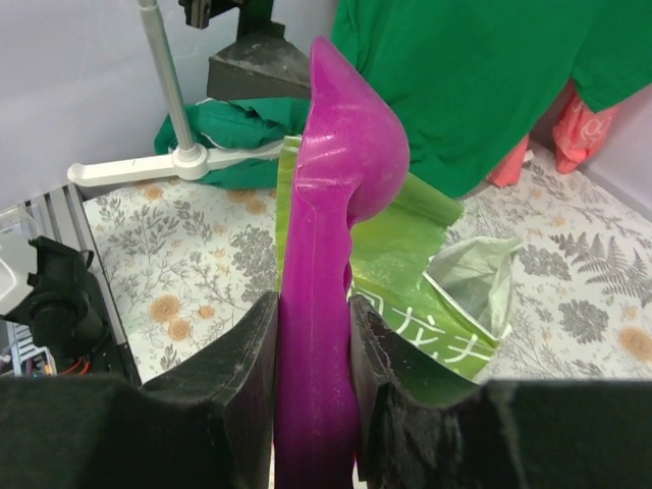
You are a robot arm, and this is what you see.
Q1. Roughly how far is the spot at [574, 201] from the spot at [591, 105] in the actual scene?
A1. About 0.149 meters.

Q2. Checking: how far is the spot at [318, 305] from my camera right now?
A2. About 0.134 meters.

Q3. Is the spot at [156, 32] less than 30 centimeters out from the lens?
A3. No.

